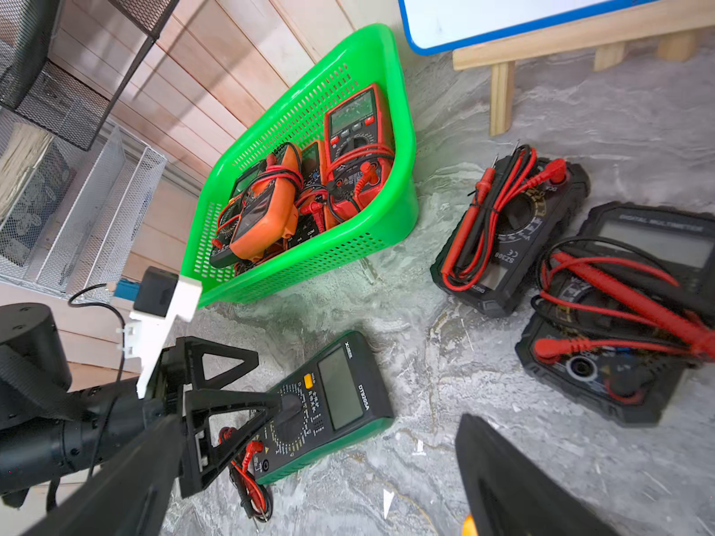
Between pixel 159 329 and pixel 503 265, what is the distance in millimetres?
266

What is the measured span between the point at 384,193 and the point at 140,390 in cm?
23.6

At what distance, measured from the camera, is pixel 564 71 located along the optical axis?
30.0 centimetres

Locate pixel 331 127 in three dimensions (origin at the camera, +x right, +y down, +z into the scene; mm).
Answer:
(-37, -173, 393)

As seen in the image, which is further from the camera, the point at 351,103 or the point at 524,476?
the point at 351,103

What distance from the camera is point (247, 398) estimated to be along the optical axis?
0.227 meters

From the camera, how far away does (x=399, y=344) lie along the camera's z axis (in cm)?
29.9

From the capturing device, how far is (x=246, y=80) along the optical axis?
0.511 m

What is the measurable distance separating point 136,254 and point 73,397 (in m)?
0.546

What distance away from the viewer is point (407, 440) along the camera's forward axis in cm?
26.4

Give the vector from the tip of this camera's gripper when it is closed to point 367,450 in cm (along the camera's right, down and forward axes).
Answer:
(1.8, 10.7, 18.5)

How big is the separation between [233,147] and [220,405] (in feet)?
1.335

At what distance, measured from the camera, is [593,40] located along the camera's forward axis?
207 millimetres

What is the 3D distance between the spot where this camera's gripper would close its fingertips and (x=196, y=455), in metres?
0.153

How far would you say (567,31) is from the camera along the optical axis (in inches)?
8.47

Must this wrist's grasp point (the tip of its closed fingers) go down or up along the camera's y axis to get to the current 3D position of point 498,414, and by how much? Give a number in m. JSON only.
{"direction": "down", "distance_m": 0.051}

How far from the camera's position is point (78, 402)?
7.62 inches

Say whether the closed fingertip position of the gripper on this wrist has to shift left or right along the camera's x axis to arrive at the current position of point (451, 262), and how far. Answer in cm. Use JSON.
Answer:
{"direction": "right", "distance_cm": 8.4}

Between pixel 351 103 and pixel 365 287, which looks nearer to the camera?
pixel 365 287

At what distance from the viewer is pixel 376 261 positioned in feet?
1.157

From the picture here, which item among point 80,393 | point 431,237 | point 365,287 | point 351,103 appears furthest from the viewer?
point 351,103

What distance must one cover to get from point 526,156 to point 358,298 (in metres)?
0.200

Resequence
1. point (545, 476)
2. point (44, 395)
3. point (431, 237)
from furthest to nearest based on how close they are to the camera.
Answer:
point (431, 237) > point (44, 395) > point (545, 476)

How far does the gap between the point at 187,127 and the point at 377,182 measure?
547 millimetres

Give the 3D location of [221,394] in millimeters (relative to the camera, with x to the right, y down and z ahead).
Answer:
(-104, 89, 217)

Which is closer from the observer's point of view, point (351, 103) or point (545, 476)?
point (545, 476)

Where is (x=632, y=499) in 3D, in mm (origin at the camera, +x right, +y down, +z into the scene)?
(150, 119, 188)
